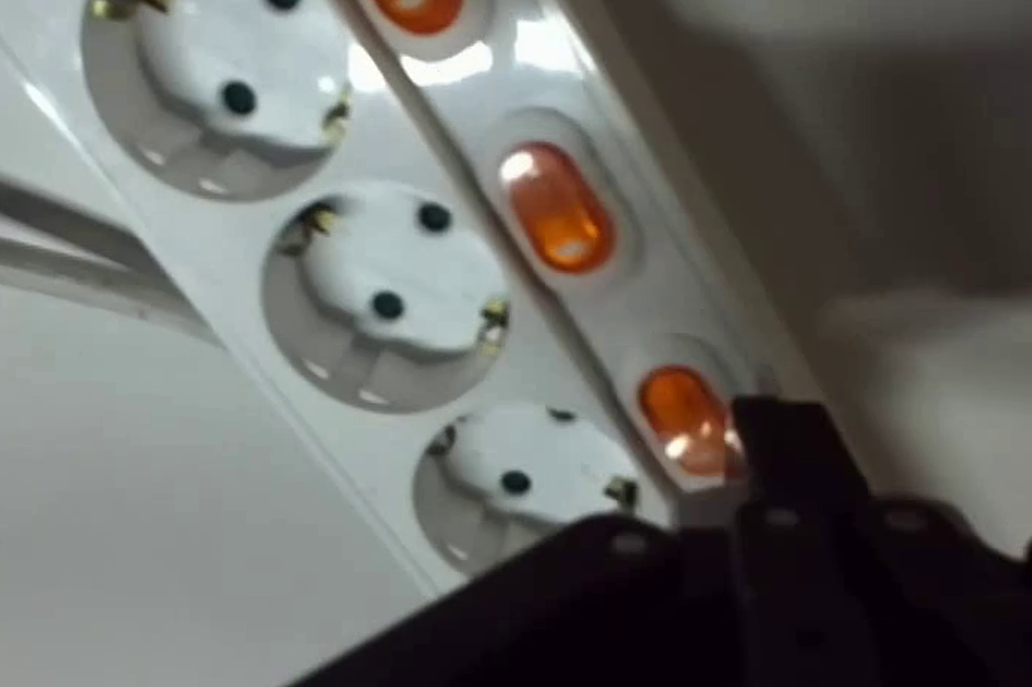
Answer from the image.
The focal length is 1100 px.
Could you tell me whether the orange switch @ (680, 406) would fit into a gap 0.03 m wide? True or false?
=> True
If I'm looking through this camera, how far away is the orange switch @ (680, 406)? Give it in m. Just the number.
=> 0.17
